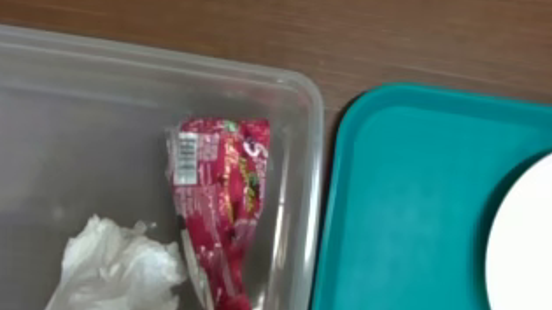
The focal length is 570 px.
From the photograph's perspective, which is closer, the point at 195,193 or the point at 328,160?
the point at 195,193

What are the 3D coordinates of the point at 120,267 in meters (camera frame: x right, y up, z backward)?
(-0.090, -0.066, -0.343)

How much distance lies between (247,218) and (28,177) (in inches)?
5.95

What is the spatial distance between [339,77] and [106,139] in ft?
0.558

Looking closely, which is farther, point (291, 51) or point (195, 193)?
point (291, 51)

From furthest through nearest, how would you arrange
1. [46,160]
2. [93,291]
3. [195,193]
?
1. [46,160]
2. [195,193]
3. [93,291]

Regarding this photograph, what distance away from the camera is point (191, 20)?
42.1cm

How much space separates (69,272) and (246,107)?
14.8 centimetres

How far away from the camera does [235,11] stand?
42.3 centimetres

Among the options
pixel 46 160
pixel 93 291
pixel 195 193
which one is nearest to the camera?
pixel 93 291

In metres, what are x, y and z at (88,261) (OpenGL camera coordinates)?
(-0.115, -0.066, -0.365)

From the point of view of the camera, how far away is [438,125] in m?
0.416

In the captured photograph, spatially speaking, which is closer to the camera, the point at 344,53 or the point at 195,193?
the point at 195,193

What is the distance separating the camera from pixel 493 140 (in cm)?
41.6

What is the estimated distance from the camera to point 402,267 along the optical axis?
0.402 meters

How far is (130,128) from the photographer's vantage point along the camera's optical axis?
404mm

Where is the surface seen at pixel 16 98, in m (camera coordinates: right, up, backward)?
(-0.176, 0.038, -0.404)

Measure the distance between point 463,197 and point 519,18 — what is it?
5.92 inches

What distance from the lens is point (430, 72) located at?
0.423 m

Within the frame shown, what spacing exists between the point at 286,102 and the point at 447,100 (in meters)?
0.144

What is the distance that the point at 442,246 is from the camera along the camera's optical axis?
1.328 ft

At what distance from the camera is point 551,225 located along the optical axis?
1.336ft

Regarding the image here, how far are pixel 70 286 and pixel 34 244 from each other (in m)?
0.061
